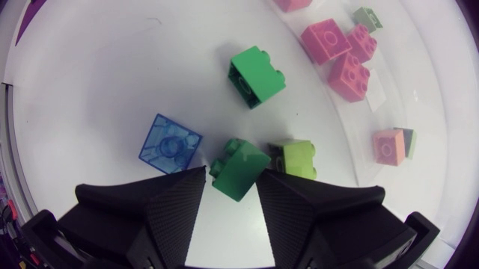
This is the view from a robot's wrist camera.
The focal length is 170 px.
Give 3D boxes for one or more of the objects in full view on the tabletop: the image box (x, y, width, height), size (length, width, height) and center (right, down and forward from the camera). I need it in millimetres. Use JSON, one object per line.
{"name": "lime green toy block", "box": [228, 46, 57, 63], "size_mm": [31, 23, 31], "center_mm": [10, -36, 108]}
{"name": "lime green toy block", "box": [210, 138, 61, 64], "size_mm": [37, 29, 16], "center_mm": [-2, 23, 116]}

